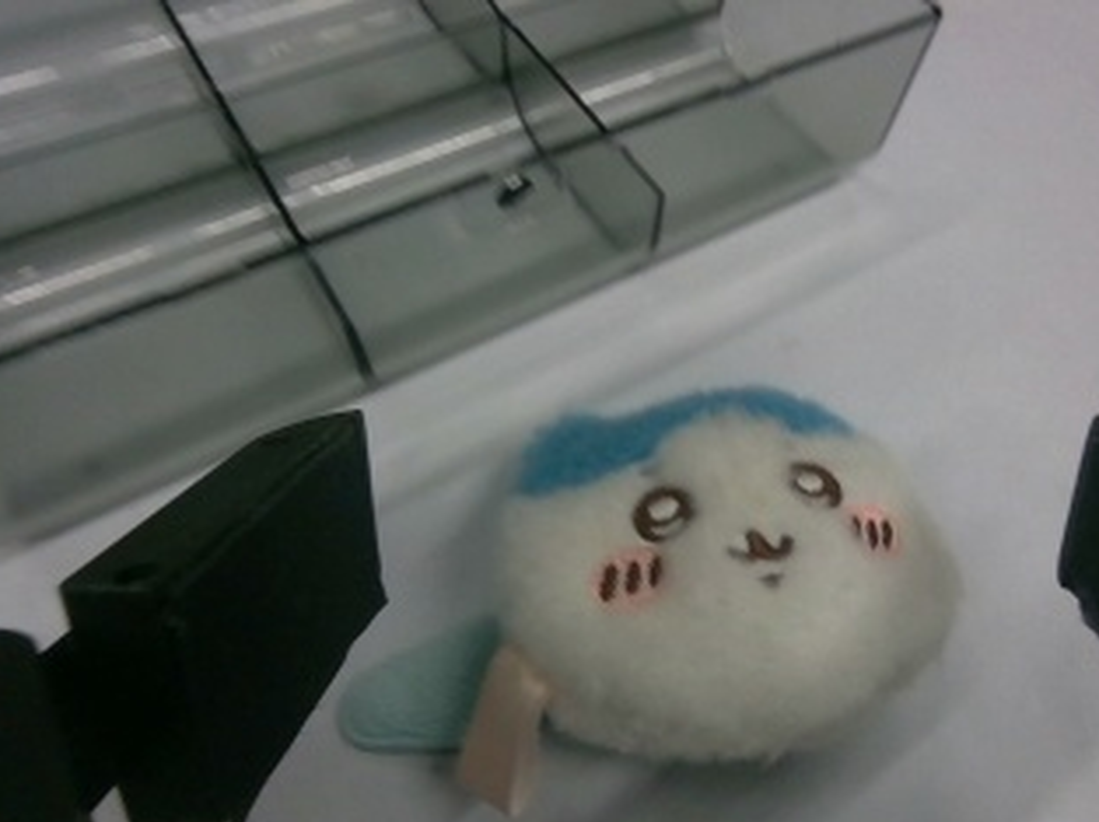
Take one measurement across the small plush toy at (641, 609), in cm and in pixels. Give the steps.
Physical span ~ 4.8 cm
Edges: (604, 418), (671, 757)
Span in pixels = sqrt((671 - 604)**2 + (757 - 418)**2) = 346 px
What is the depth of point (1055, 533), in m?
0.14
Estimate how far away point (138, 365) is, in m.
0.10
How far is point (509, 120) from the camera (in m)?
0.17
